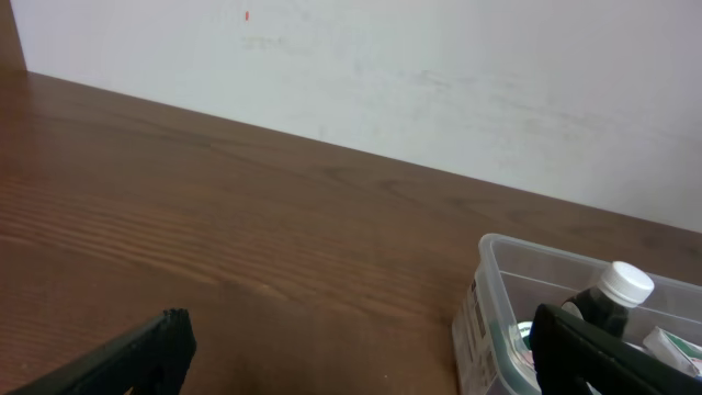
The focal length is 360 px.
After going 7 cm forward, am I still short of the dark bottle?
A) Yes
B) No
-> A)
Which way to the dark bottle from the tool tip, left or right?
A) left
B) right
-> B)
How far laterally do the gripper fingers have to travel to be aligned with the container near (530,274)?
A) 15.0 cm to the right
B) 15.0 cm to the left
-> A)
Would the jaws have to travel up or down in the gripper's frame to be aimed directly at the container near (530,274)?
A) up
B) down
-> B)
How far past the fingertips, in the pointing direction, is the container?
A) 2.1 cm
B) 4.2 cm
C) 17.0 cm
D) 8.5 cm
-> C)
